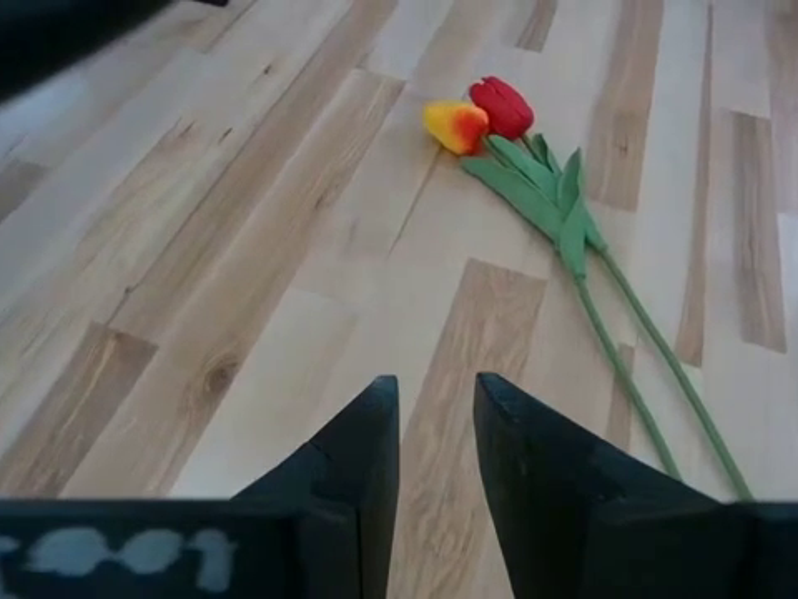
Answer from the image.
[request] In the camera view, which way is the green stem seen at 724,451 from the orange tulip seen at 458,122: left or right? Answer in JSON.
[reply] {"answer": "right"}
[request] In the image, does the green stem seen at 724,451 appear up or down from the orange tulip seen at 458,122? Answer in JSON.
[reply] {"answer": "down"}
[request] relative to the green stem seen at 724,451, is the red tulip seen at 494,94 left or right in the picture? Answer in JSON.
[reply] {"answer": "left"}
